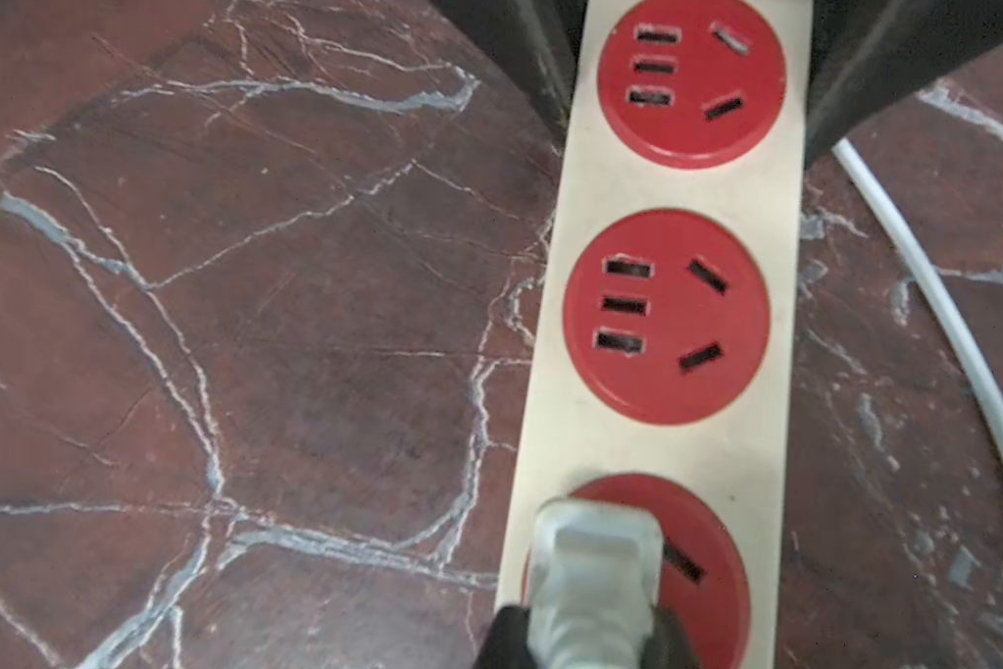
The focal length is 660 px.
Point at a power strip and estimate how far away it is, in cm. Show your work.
Position in the image: (582, 440)
Opposite edges: (535, 349), (790, 364)
Apparent size = √((790 - 535)² + (364 - 349)²) = 255 px
Physical size ≈ 4.4 cm
Distance from the camera = focal length × physical size / apparent size = 660 × 4.4 / 255 = 11.4 cm
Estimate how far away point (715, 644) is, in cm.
9.9
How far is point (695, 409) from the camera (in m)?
0.110
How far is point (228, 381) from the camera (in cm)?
15.2
